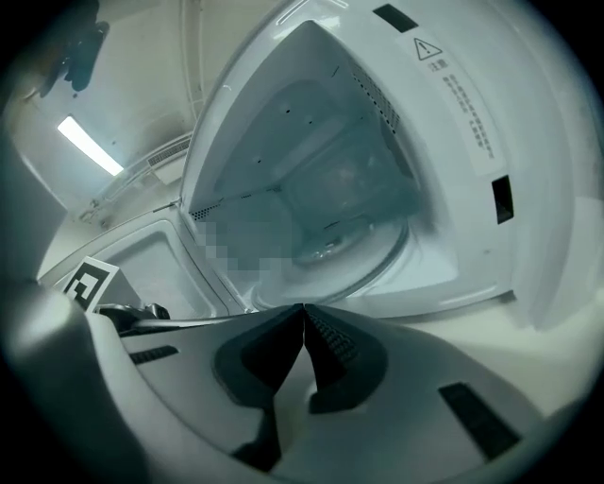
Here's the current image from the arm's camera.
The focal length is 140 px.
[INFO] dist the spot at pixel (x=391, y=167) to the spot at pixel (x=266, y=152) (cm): 24.3
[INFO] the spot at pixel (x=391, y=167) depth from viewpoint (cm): 24.7
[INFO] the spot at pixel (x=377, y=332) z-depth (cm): 6.4
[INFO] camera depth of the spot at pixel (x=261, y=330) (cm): 6.7
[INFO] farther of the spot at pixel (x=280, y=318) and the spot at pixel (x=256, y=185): spot at pixel (x=256, y=185)
